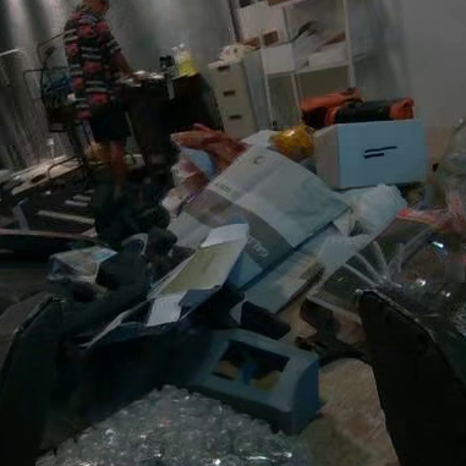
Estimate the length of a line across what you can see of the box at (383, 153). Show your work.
Physical size ~ 11.8 cm
Edge pixels: (315, 158), (426, 150)
Apparent size = sqrt((426 - 315)**2 + (158 - 150)**2) = 111 px
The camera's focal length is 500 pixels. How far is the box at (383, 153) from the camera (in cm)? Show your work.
Distance from the camera = focal length * physical size / apparent size = 500 * 11.8 / 111 = 53.2 cm
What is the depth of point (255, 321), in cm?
35.8
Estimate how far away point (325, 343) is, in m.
0.350
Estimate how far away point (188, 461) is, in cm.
23.2
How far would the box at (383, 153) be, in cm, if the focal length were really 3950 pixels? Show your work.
Distance from the camera = focal length * physical size / apparent size = 3950 * 11.8 / 111 = 419.9 cm
